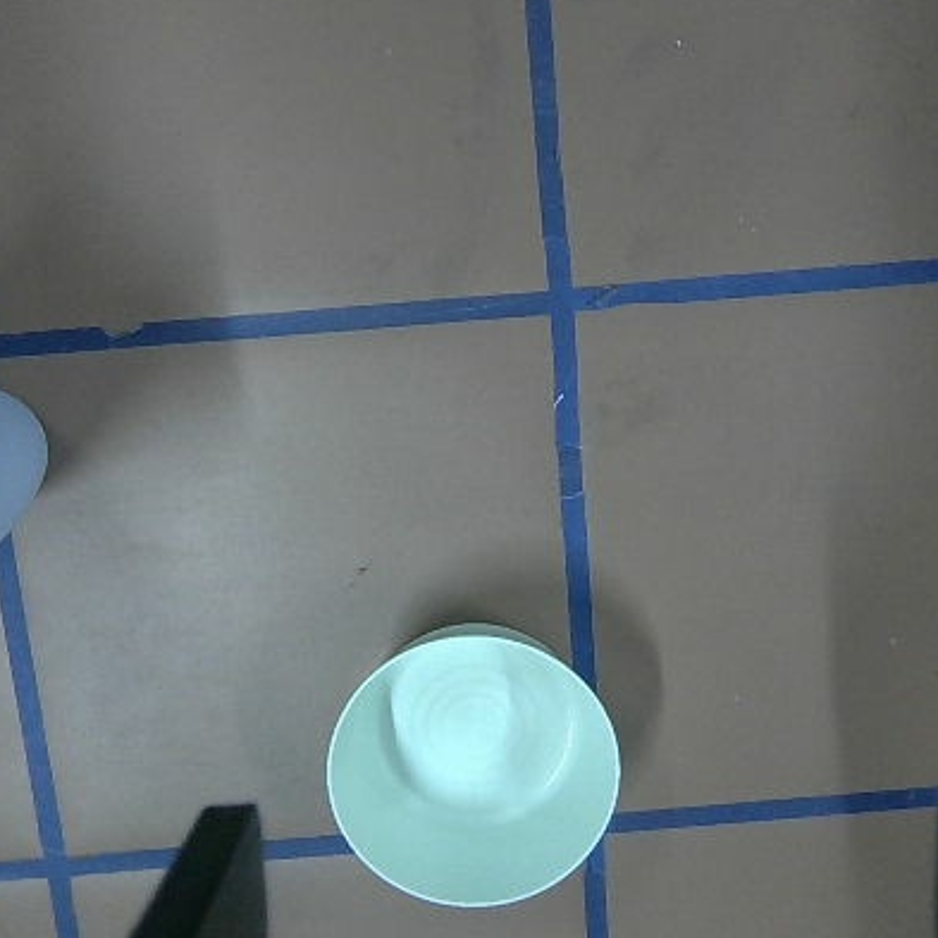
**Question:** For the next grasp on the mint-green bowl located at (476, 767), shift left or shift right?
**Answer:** left

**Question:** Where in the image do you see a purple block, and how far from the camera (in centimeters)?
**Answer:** I don't see any purple block in this image.

